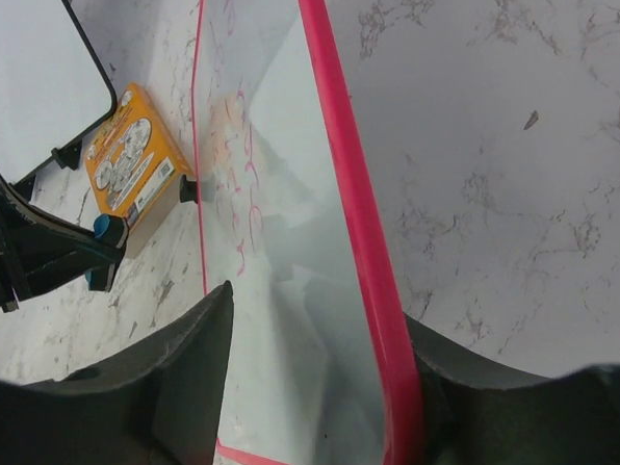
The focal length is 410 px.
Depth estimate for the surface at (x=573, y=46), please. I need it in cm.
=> Looks like 25.2 centimetres.
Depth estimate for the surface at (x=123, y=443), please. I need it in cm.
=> Looks like 6.3 centimetres.
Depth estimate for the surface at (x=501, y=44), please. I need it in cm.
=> Looks like 27.8 centimetres.
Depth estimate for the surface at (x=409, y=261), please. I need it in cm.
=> Looks like 28.1 centimetres.
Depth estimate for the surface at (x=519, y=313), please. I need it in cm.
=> Looks like 23.6 centimetres.
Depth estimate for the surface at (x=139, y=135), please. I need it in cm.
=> Looks like 48.1 centimetres.
